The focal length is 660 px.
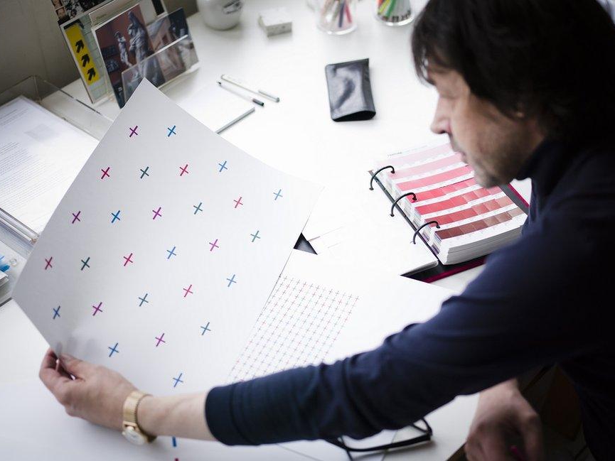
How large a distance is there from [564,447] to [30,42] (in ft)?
4.96

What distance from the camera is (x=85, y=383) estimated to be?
0.89 m

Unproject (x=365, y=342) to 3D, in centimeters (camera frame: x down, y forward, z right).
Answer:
(17, 97, 9)

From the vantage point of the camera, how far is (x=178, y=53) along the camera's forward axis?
4.87 feet

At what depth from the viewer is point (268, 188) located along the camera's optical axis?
3.74 ft

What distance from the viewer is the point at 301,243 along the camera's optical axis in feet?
3.73

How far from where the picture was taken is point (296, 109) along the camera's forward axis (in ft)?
4.70

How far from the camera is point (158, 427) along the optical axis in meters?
0.86

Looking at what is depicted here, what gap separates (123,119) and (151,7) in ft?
1.62

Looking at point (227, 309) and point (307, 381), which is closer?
point (307, 381)

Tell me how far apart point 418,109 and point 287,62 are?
35 cm

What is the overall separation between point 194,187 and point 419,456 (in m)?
0.54

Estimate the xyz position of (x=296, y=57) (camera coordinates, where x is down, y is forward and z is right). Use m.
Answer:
(-0.41, 1.57, -0.03)

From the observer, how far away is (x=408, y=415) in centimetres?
79

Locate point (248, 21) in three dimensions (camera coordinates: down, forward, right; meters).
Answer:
(-0.53, 1.69, -0.15)

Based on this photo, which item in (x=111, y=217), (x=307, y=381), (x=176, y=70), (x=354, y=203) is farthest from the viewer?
(x=176, y=70)

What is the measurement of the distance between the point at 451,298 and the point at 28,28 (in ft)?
3.72

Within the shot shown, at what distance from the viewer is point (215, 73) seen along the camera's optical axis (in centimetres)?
154

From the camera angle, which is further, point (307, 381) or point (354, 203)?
point (354, 203)

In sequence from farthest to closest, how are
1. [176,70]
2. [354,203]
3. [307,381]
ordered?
[176,70]
[354,203]
[307,381]

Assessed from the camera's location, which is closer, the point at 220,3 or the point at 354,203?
the point at 354,203

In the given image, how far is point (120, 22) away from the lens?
4.44ft

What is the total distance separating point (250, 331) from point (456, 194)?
45cm
